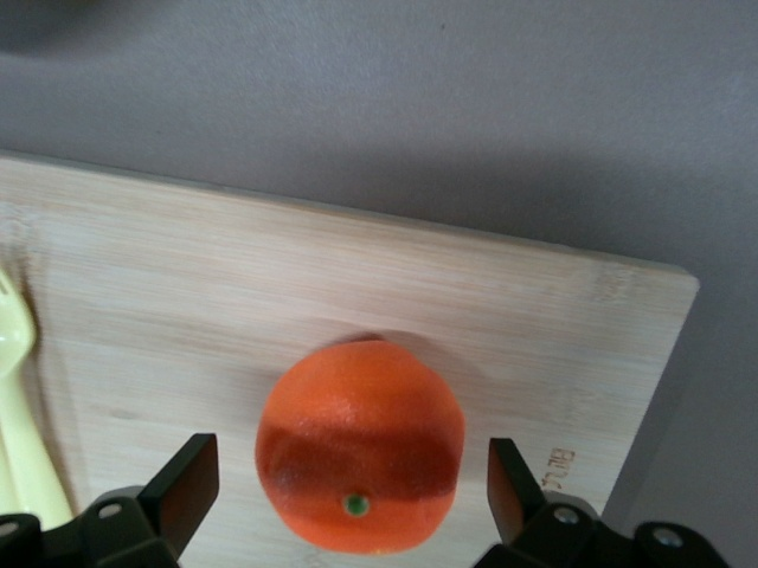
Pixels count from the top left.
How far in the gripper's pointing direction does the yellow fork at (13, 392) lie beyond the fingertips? About 3.8 centimetres
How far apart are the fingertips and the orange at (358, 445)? About 2.5 centimetres
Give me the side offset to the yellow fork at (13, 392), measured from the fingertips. 15.3 centimetres to the left
